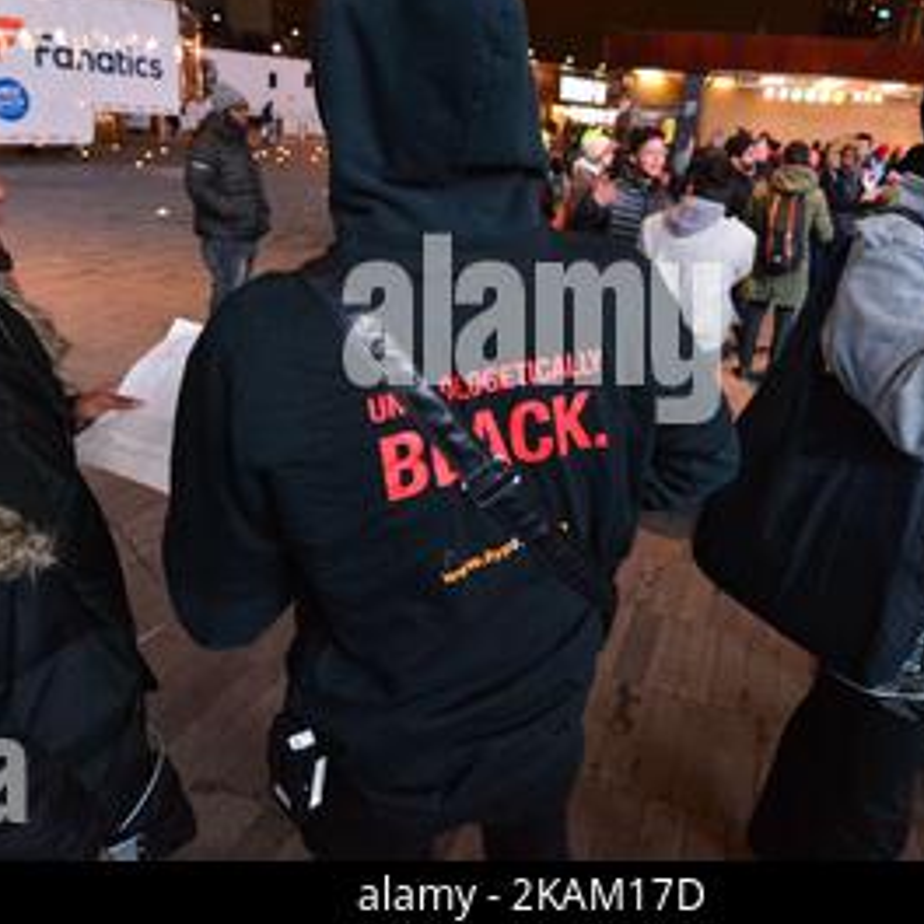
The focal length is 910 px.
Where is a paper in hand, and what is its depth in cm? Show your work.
Location: (148, 421)
Edges: (117, 474), (187, 323)
Size in the image = sqrt((187 - 117)**2 + (474 - 323)**2) = 166 px
True size ~ 19.2 cm
Distance = focal length * true size / size in the image = 910 * 19.2 / 166 = 105.3 cm
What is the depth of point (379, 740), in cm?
81.9
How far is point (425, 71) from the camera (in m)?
0.75
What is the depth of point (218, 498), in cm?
76.3
